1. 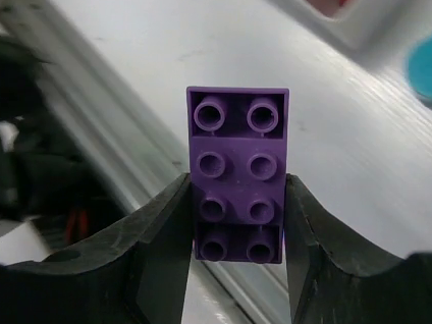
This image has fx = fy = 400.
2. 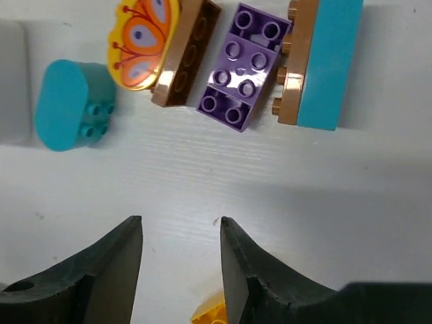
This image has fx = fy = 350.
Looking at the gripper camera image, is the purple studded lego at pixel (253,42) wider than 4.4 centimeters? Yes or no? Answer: No.
